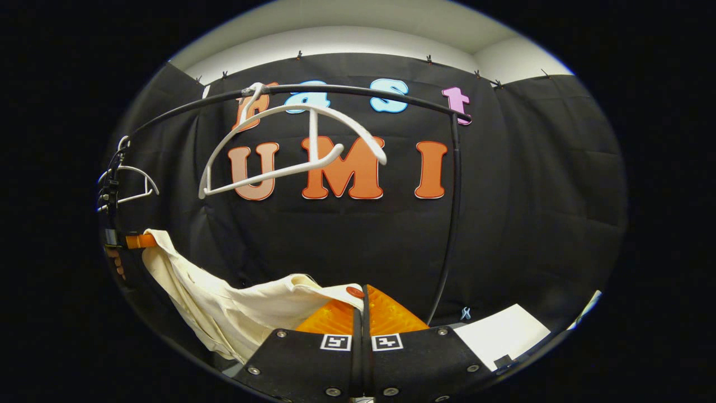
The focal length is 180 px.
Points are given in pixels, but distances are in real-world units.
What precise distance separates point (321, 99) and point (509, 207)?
1248 mm

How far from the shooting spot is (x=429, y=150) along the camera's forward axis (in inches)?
30.22

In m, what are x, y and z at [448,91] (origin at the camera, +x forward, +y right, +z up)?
(0.681, 0.489, 0.707)

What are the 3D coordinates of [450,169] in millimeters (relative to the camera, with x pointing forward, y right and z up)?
(782, 449, 201)

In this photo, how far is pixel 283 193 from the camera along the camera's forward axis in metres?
0.862

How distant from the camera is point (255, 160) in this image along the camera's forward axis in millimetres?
803

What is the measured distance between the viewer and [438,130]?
740 millimetres

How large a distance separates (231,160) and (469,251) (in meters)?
1.483

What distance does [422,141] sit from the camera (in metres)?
0.760

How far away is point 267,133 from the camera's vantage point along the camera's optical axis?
2.495 ft

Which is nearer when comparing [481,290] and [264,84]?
[264,84]

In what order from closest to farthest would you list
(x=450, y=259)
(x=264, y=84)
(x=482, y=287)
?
(x=450, y=259) → (x=264, y=84) → (x=482, y=287)

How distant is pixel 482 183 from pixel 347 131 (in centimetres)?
75.9

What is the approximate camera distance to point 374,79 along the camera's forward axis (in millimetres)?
692

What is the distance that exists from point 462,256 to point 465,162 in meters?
0.595

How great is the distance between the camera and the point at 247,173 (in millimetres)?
818

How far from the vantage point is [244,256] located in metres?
0.944

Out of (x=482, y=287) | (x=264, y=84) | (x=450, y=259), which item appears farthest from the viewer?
(x=482, y=287)

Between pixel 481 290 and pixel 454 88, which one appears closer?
pixel 454 88

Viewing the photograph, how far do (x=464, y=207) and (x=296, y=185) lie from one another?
0.872 meters

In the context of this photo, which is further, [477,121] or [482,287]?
[482,287]

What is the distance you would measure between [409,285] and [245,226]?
1.074m

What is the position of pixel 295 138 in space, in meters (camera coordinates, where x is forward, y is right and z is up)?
(0.817, -0.332, 0.394)
